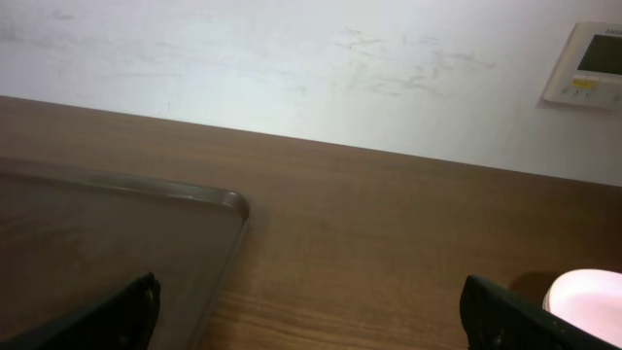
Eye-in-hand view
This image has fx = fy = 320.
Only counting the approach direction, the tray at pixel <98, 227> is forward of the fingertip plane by 219 mm.
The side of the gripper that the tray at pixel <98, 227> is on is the left.
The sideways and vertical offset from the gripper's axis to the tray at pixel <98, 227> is 236 mm left and 129 mm down.
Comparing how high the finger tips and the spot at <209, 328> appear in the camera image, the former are higher.
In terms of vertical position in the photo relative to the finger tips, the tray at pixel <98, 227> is further up.
